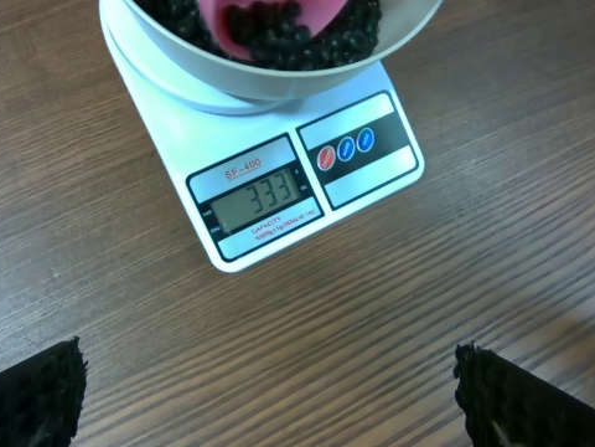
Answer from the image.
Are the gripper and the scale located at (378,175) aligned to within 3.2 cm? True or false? False
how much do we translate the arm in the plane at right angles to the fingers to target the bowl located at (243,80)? 1.5 cm to the left and 5.2 cm up, then it's aligned.
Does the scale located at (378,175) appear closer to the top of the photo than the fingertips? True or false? True.
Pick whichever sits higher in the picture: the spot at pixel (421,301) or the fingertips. In the picture, the spot at pixel (421,301) appears higher than the fingertips.
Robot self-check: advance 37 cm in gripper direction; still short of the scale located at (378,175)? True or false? False
